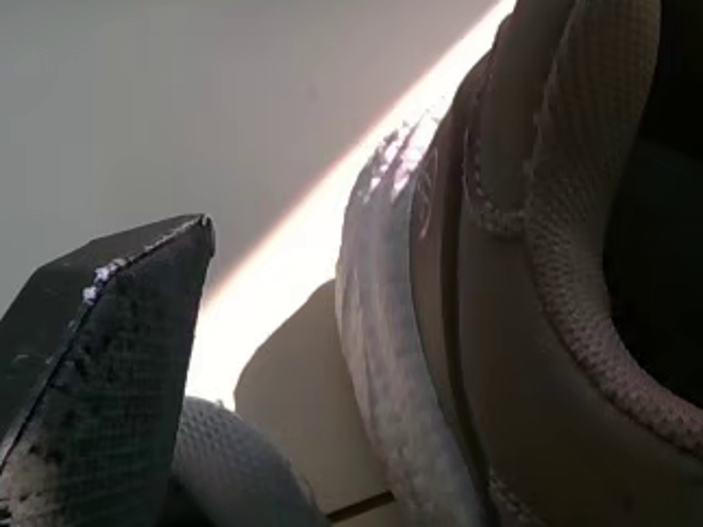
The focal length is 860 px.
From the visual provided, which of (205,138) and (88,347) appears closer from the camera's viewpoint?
(88,347)

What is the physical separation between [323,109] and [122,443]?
0.140 m

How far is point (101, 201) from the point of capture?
0.189m

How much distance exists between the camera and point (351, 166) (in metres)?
0.199

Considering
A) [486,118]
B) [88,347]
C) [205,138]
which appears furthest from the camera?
[205,138]

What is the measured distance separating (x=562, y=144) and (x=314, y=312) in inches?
3.69

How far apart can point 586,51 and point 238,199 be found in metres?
0.114

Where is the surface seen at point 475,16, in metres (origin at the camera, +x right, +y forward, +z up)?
(0.034, 0.228, 0.068)

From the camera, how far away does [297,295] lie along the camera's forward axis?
181mm

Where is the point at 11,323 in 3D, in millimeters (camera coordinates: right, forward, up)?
(-27, 73, -5)

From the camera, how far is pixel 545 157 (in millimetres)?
95

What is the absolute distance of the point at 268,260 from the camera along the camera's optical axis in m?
0.185

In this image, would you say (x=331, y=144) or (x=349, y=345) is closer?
(x=349, y=345)

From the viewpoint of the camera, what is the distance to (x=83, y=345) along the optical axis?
0.071 metres

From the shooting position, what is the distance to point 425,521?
0.123 metres

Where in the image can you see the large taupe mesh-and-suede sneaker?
[671,308]

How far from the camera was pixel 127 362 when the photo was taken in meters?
0.078

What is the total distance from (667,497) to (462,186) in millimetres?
43
